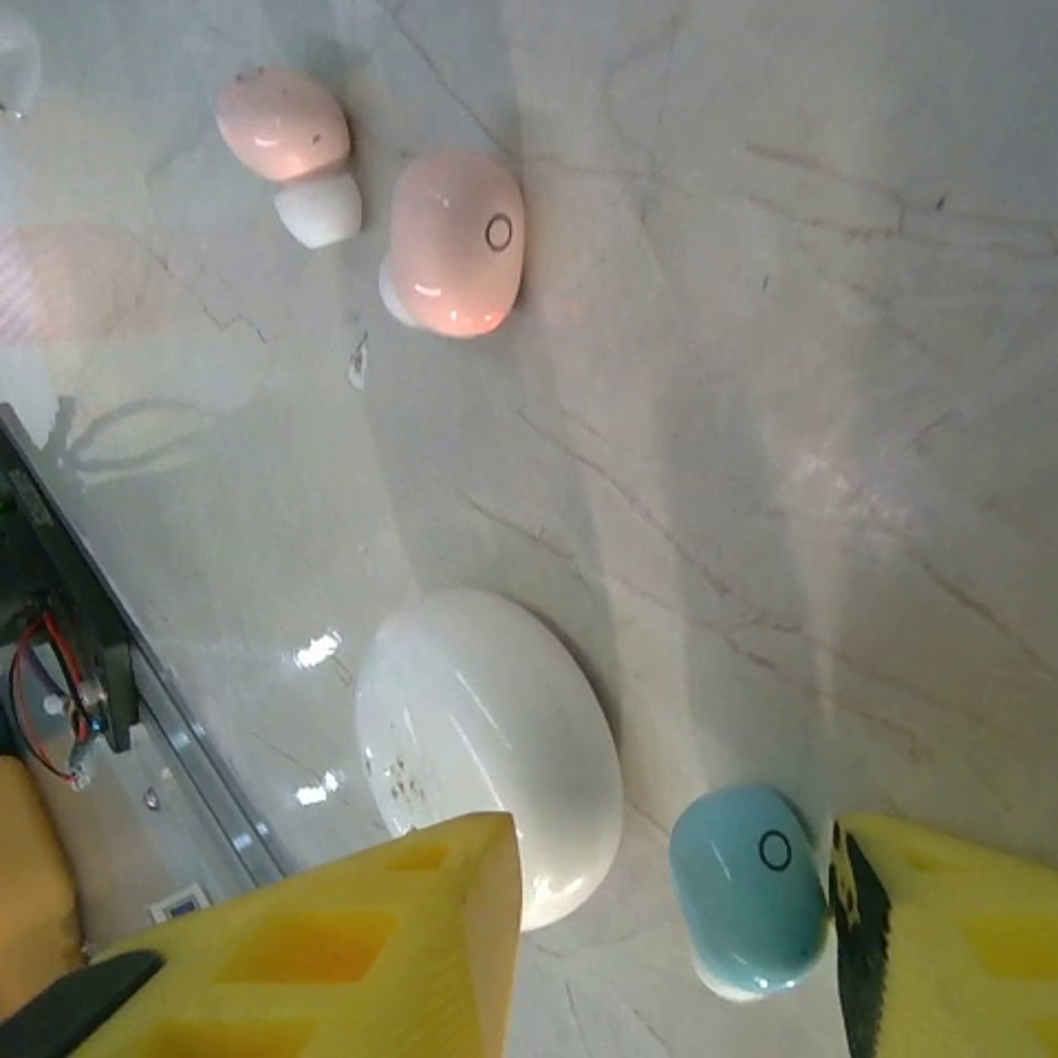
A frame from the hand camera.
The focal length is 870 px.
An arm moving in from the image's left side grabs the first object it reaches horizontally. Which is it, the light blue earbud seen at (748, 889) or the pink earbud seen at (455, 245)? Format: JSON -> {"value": "the pink earbud"}
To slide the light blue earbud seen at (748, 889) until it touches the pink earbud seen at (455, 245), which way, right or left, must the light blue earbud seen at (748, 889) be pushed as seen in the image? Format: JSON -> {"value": "left"}
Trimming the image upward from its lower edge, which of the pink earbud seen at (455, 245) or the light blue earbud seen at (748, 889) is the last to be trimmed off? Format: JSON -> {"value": "the pink earbud"}
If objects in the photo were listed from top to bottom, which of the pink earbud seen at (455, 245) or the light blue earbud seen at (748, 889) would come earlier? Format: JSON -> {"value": "the pink earbud"}
